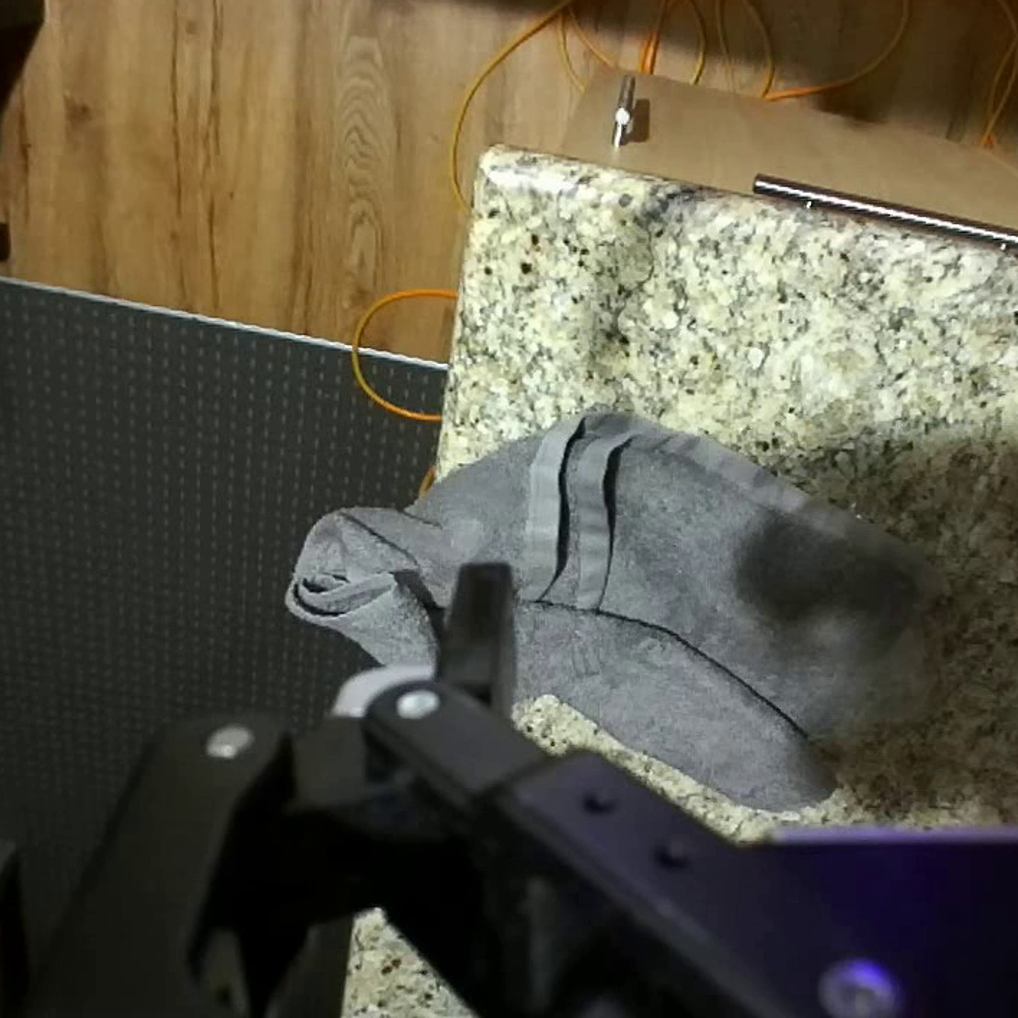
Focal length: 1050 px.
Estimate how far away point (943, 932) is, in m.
0.085
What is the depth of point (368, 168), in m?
1.462
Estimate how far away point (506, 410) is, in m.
0.644
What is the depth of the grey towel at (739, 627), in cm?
71.2
